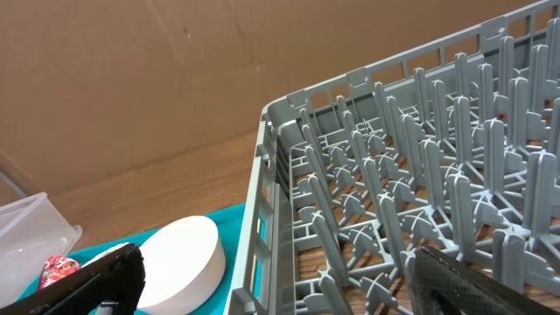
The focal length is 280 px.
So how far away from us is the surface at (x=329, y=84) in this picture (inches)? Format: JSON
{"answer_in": 16.9}
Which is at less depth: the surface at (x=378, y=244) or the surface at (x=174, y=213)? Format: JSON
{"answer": "surface at (x=378, y=244)"}
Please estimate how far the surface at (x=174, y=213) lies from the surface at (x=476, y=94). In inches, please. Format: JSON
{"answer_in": 19.9}
